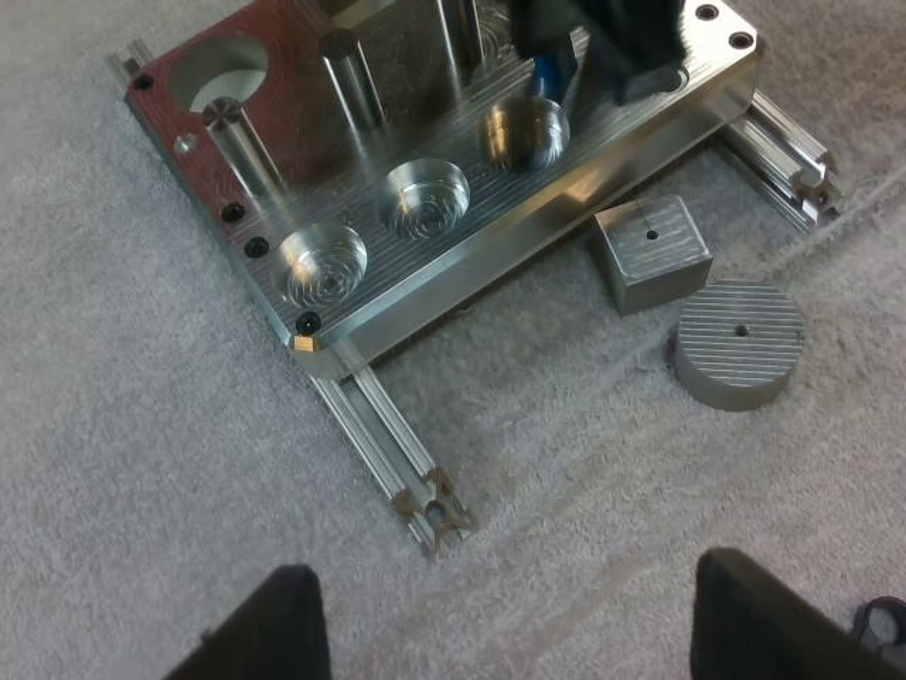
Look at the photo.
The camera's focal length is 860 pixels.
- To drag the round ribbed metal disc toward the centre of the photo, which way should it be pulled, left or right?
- left
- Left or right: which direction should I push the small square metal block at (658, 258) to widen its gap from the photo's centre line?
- right
